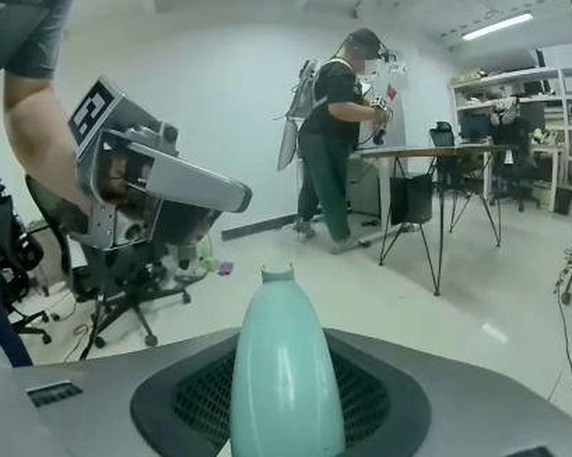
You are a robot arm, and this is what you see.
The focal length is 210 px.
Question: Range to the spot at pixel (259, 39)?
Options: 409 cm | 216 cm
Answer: 216 cm

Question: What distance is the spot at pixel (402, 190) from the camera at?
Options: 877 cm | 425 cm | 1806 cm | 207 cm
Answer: 207 cm

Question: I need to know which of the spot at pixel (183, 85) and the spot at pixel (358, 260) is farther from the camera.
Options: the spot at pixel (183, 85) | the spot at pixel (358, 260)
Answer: the spot at pixel (183, 85)

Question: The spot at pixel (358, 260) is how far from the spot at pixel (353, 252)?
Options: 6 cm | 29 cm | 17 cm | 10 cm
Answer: 17 cm

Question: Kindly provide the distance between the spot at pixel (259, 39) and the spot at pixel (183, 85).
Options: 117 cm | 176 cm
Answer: 117 cm

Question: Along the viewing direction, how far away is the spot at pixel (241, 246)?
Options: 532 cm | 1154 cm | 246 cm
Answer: 246 cm

